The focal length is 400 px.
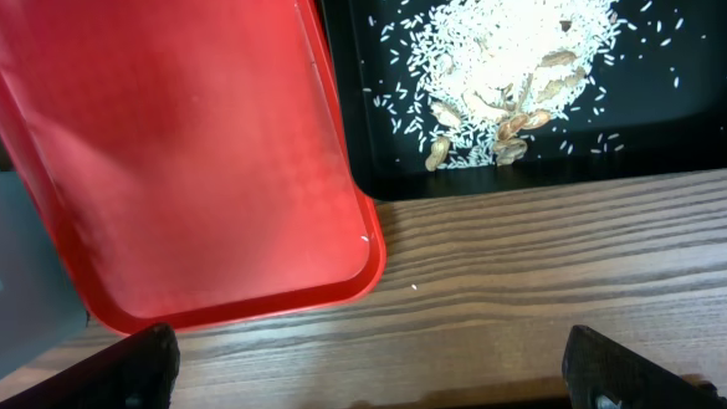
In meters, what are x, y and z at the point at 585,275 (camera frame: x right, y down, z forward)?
(0.169, 0.054, 0.302)

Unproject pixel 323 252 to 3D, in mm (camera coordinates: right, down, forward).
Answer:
(-33, 40, 337)

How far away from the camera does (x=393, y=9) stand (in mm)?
271

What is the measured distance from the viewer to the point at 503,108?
0.898 feet

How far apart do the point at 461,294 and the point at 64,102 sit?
0.369 meters

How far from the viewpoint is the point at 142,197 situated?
13.94 inches

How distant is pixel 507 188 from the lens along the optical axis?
0.259m

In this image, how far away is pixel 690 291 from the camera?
0.291m

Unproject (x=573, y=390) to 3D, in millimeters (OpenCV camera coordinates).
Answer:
(48, 42, 91)

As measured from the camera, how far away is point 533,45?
10.19 inches

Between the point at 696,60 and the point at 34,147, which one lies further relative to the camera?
the point at 34,147

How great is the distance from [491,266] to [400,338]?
0.331 feet

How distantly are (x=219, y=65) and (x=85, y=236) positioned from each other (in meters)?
0.216

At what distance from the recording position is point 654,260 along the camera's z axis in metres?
0.290

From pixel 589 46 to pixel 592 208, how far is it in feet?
0.366

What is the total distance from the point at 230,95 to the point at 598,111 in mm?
266

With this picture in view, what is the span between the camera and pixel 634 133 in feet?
0.875

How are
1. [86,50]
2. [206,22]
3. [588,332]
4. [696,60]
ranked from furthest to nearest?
[86,50] > [206,22] > [696,60] > [588,332]

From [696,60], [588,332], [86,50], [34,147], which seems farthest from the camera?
[34,147]

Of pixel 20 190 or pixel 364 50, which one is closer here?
pixel 364 50

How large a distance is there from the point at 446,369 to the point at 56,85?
0.409 metres

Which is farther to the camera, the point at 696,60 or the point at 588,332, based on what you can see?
the point at 696,60

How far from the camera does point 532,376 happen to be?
1.100 ft
